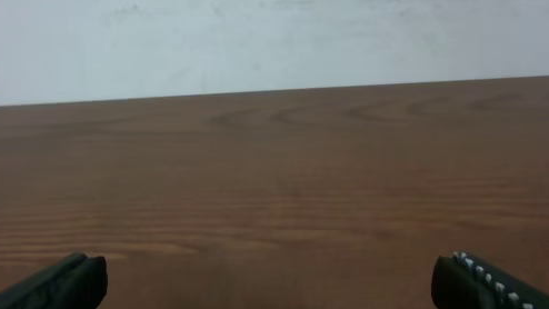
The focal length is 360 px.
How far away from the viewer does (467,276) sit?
0.287 feet

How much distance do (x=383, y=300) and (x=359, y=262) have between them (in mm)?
38

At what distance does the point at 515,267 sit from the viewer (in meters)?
0.297

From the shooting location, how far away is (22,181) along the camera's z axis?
1.360ft

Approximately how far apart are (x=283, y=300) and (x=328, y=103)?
351 mm

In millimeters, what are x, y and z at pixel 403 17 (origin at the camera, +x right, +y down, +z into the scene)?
(206, -219, 569)

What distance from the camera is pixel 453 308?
3.72 inches

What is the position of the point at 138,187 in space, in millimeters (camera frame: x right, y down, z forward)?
(-151, 36, 401)

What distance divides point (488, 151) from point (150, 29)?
50.1 centimetres

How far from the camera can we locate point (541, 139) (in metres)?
0.461

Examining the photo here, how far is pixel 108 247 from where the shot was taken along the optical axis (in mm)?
328

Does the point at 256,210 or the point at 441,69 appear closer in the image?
the point at 256,210

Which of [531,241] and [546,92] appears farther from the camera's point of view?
[546,92]

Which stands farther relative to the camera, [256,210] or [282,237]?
[256,210]

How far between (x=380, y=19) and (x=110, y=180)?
46.0 cm

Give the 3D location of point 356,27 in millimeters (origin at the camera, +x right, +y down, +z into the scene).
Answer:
(130, -203, 571)

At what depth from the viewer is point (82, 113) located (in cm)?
56.1

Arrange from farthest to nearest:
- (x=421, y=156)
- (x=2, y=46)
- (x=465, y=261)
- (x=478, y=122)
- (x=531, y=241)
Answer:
(x=2, y=46), (x=478, y=122), (x=421, y=156), (x=531, y=241), (x=465, y=261)

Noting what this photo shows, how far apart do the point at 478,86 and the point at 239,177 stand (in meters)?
0.453

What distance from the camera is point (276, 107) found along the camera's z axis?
0.557 meters

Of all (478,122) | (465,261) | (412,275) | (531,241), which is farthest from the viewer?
(478,122)

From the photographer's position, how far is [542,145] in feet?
1.471

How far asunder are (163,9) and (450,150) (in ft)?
1.464
